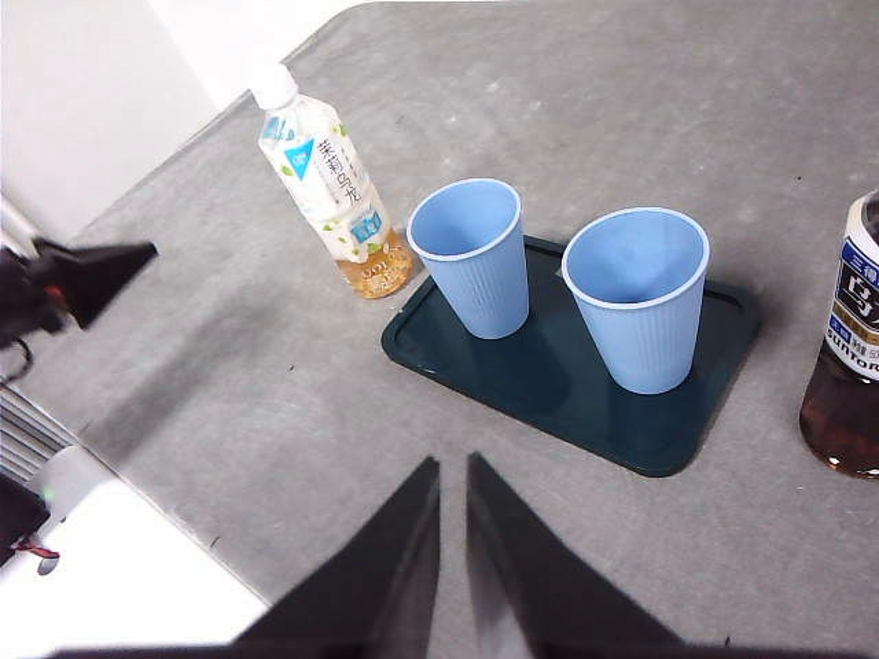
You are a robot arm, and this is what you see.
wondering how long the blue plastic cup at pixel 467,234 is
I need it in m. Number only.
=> 0.117
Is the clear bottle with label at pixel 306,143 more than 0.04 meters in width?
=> yes
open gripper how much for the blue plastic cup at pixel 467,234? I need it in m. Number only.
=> 0.070
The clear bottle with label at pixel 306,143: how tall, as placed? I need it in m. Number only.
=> 0.218
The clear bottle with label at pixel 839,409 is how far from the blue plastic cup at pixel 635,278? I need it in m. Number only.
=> 0.143
